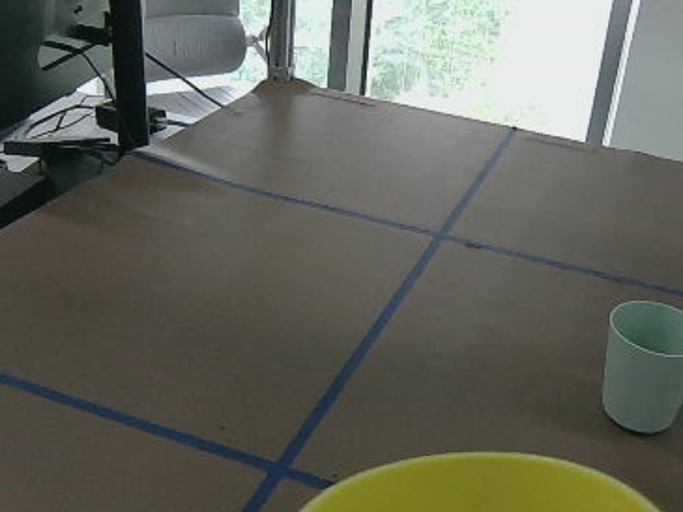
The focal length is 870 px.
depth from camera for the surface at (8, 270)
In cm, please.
Roughly 83.5 centimetres.
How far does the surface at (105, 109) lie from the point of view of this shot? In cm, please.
That's 118.8 centimetres.
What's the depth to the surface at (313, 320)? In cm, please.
79.4 centimetres, roughly.
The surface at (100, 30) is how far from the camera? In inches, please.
45.3 inches or so.
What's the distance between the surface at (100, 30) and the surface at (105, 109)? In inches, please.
I get 4.1 inches.
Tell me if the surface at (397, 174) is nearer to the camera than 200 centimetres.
yes
